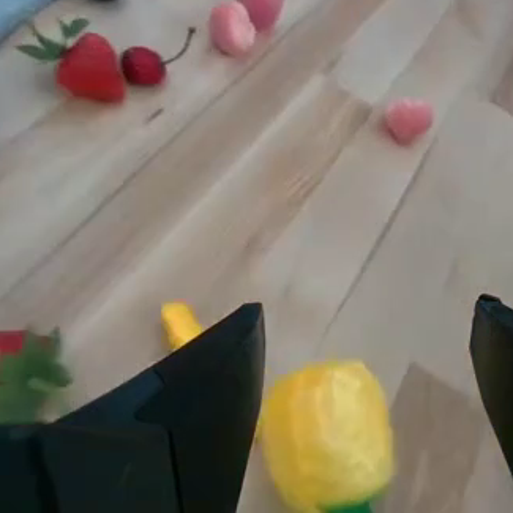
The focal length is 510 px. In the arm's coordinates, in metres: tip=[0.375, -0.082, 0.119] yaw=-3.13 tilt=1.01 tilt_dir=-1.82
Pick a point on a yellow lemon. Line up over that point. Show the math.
Yellow lemon: at (325, 431)
Going straight down, the gripper lands at: (227, 445)
Error right in the image ≈ 0.023 m
Error up in the image ≈ -0.003 m
Image right, in the arm's axes = (cos(yaw), sin(yaw)) = (cos(-3.13), sin(-3.13)) = (-1.000, -0.012)
Image up, in the arm's axes = (-sin(yaw), cos(yaw)) = (0.012, -1.000)
Move = error right · image right + error up · image up = 0.023 · (-1.000, -0.012) + (-0.003) · (0.012, -1.000) = (-0.023, 0.003) m
New position = tip + move = (0.375, -0.082) + (-0.023, 0.003) = (0.352, -0.079) m
Length of the move = √((-0.023)² + 0.003²) = 0.023 m
Lined up to begin with (within 0.02 m)? 0.023 ≥ 0.02, so no
